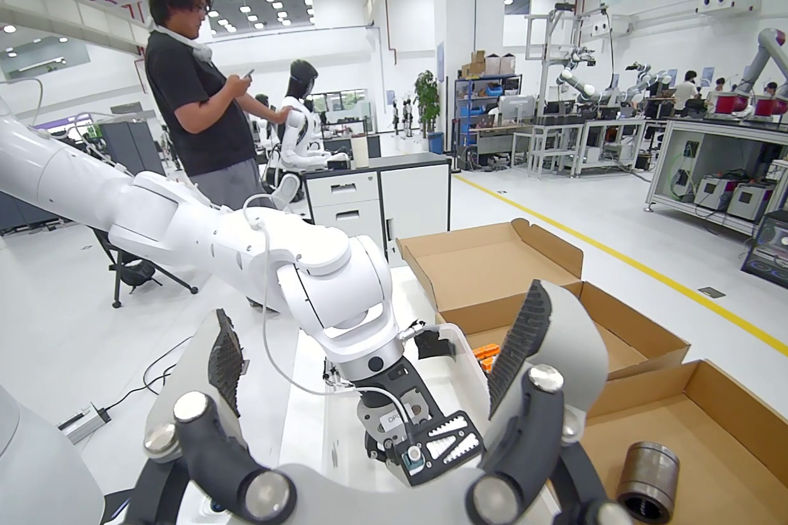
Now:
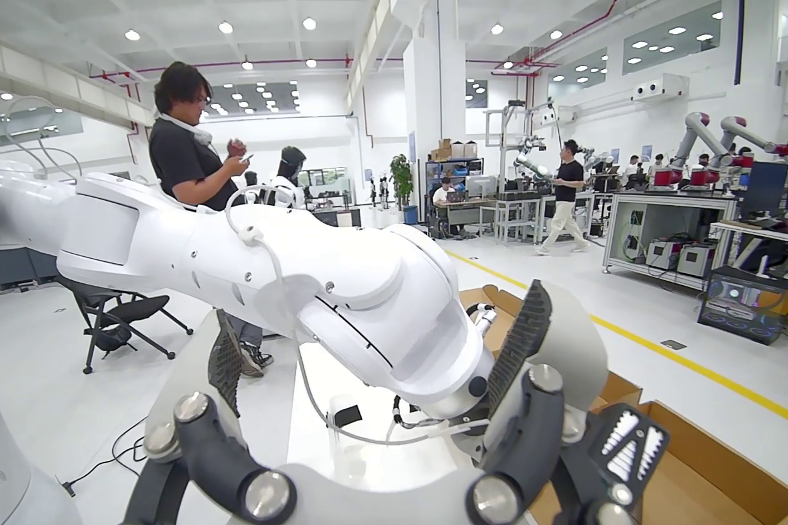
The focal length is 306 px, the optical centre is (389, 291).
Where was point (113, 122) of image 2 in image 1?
[119, 48]
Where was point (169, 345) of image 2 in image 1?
[192, 280]
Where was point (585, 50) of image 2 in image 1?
out of view
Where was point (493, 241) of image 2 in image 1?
[526, 173]
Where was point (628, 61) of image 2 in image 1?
out of view
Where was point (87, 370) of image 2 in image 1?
[116, 304]
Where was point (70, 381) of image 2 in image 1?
[99, 315]
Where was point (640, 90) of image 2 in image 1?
[707, 2]
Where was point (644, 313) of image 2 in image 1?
[685, 257]
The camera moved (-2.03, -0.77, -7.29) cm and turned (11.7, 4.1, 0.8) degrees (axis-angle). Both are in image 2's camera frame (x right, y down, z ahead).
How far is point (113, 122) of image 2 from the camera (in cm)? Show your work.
Match in image 1: (119, 48)
Lens distortion: too large to triangulate
Estimated depth ≈ 578.3 cm
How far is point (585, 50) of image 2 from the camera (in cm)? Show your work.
Match in image 1: out of view, so can't triangulate
Estimated depth ≈ 591.2 cm
